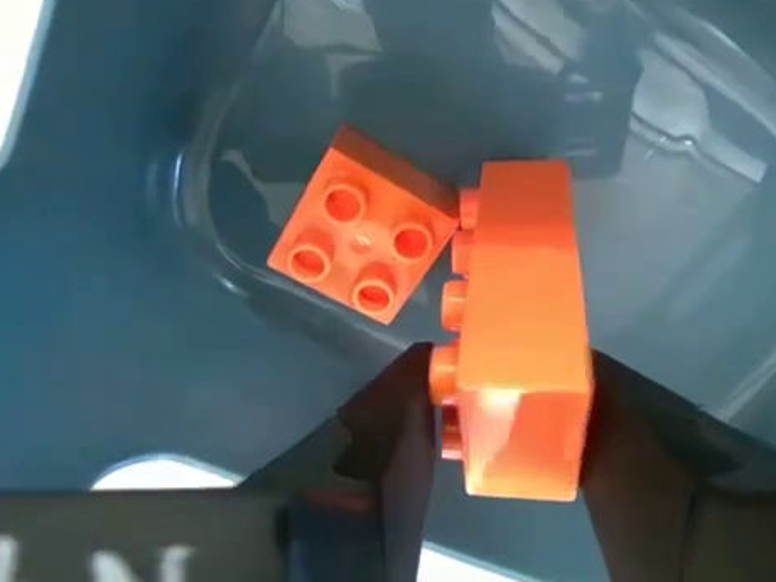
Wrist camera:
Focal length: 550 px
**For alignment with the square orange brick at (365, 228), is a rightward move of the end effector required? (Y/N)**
N

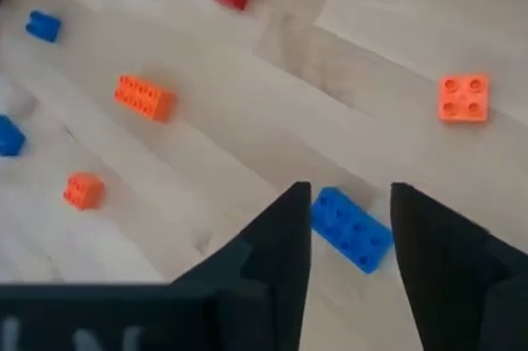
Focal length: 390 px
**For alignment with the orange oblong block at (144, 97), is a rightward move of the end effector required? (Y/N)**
N

